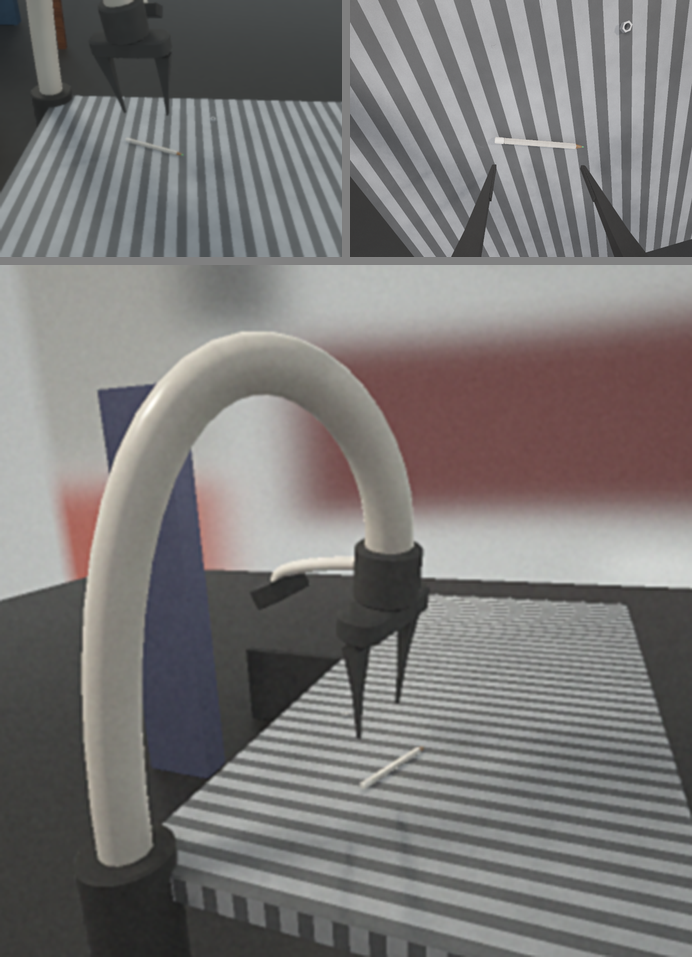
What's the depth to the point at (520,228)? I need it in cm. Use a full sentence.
The depth of the point at (520,228) is 29.4cm.

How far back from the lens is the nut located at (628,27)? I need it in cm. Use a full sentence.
Looking through the camera, the nut located at (628,27) is about 19.3cm away.

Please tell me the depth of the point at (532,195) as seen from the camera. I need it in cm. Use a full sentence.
By my estimate, the point at (532,195) is 27.0cm from the camera.

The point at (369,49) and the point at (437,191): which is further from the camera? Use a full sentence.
Of the point at (369,49) and the point at (437,191), the one with the larger depth is the point at (437,191).

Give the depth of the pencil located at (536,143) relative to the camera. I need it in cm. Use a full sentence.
From the viewpoint of this photo, the pencil located at (536,143) is 22.8cm away.

